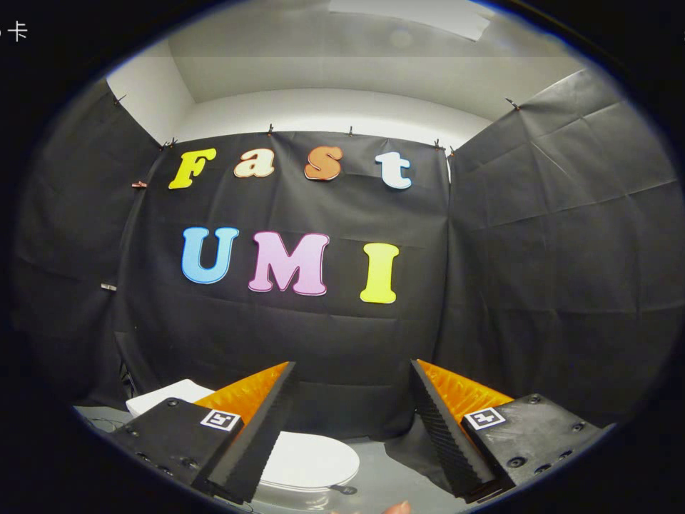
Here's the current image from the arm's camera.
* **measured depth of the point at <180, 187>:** 1.108m
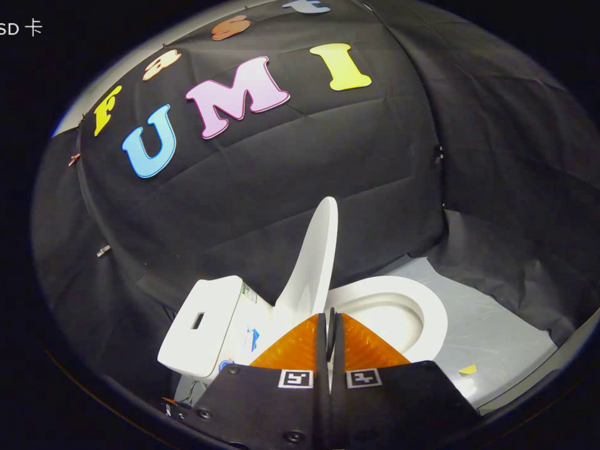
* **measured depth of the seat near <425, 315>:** 0.340m
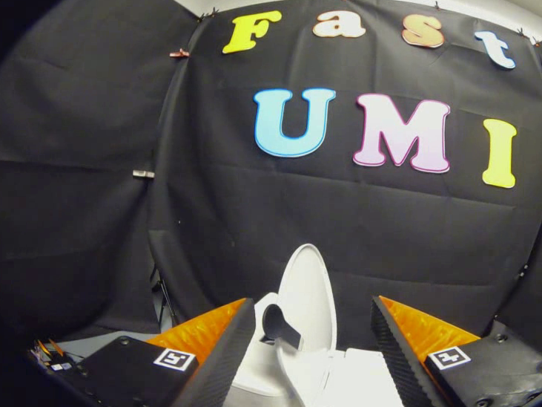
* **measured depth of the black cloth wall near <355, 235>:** 0.830m
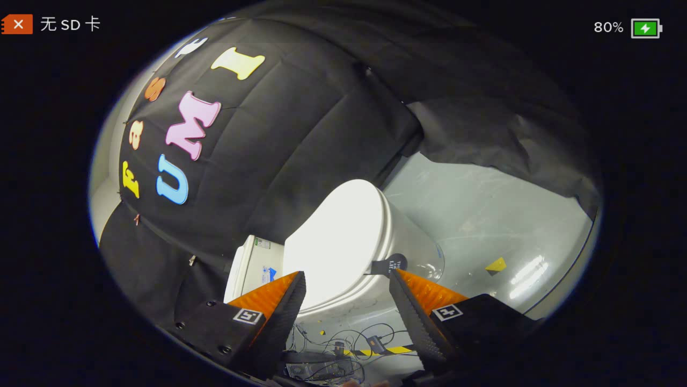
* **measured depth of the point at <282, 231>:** 1.012m
